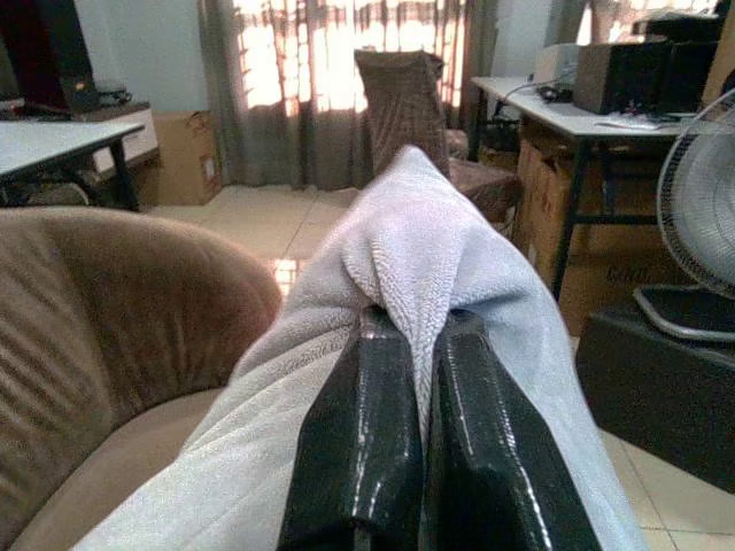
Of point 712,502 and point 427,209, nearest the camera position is point 427,209.
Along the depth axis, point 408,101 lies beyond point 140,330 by 727 millimeters.
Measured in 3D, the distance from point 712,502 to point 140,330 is 1223 millimeters.
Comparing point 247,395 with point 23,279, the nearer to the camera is point 247,395.
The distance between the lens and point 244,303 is 792 millimeters.
